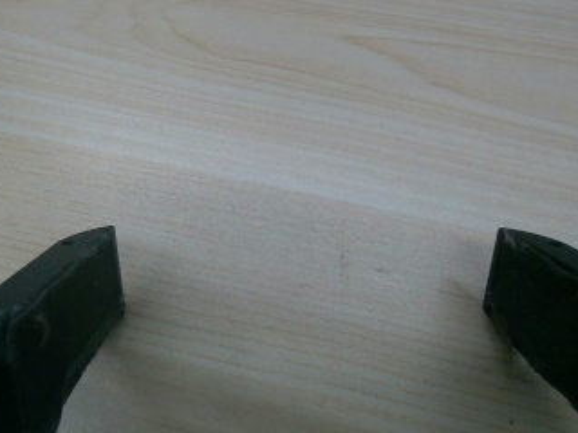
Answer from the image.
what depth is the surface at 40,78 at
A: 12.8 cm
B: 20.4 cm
A
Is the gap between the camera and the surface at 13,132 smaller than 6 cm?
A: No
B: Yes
A
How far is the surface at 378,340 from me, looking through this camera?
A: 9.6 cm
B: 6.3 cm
A
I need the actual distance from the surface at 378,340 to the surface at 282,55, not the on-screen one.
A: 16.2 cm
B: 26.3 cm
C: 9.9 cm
C
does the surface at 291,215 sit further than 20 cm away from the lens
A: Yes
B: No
B
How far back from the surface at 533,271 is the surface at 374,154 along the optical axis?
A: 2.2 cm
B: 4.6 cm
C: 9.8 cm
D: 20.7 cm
B
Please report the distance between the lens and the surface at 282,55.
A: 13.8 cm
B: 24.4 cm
A
